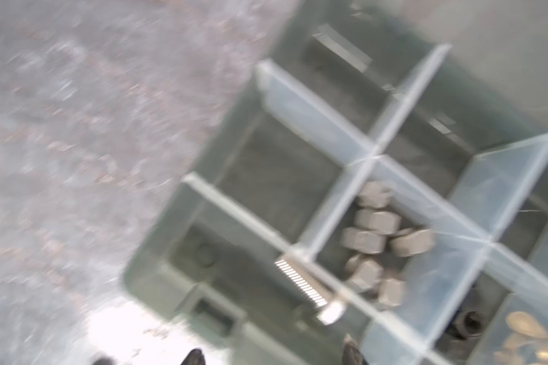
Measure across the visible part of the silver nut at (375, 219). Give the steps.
Real size ≈ 2.6 cm
Edge pixels: (356, 214), (398, 226)
Apparent size = sqrt((398 - 356)^2 + (226 - 214)^2) = 44 px
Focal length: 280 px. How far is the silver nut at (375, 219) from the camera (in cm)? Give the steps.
Distance from the camera = focal length * real size / apparent size = 280 * 2.6 / 44 = 16.5 cm
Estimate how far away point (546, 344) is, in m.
0.160
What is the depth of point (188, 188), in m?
0.144
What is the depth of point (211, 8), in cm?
19.6
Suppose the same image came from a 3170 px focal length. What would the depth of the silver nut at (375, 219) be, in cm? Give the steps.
Distance from the camera = focal length * real size / apparent size = 3170 * 2.6 / 44 = 187.3 cm
